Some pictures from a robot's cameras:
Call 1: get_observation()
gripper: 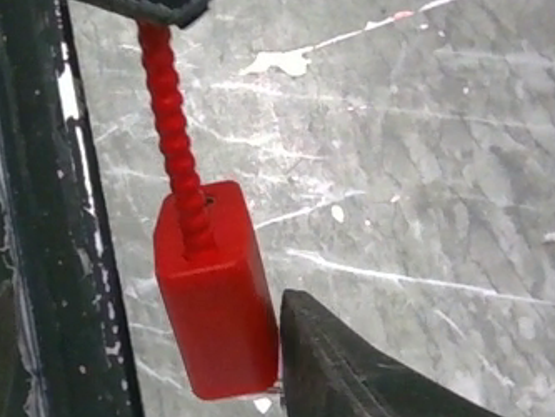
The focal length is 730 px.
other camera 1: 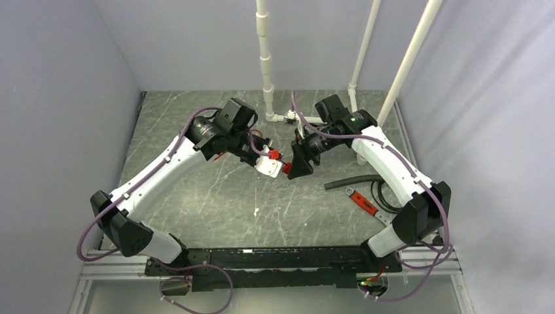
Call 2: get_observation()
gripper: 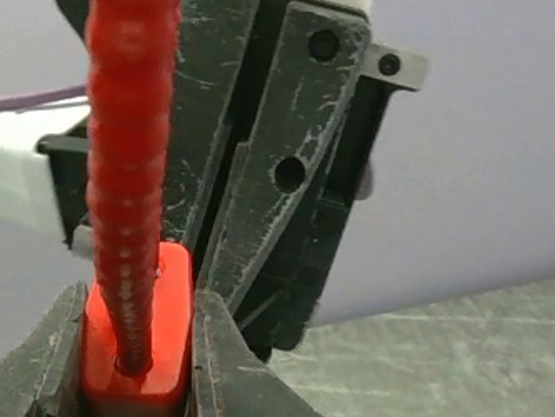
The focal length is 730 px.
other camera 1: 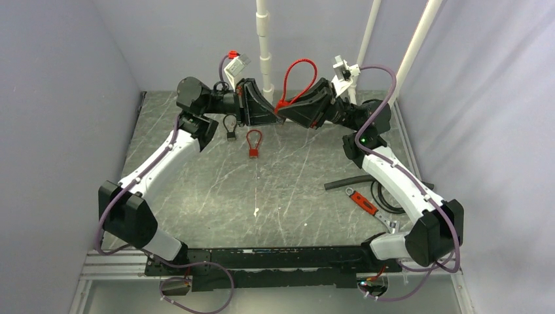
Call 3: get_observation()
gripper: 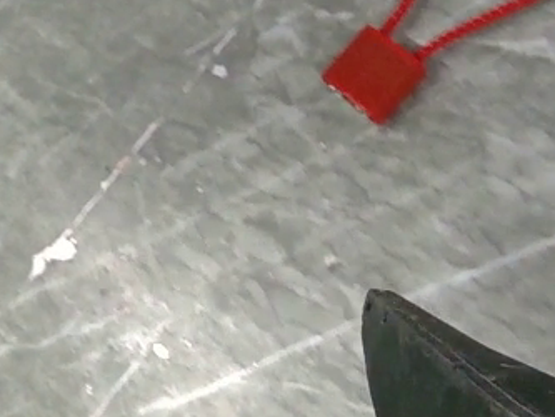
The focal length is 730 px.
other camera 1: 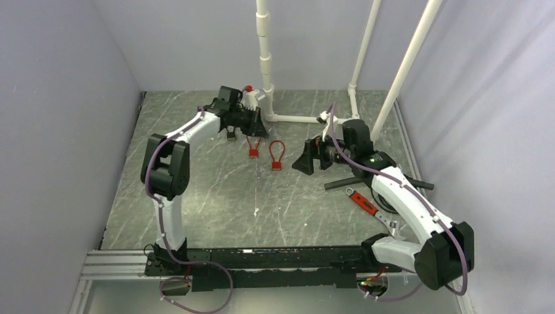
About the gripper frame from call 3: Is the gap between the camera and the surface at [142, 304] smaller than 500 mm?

yes

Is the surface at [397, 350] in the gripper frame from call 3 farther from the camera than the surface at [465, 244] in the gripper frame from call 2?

no

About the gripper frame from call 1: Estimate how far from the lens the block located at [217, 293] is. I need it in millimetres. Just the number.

129

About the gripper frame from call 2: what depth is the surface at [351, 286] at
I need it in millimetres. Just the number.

882

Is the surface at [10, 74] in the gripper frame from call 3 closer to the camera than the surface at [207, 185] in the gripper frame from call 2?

no

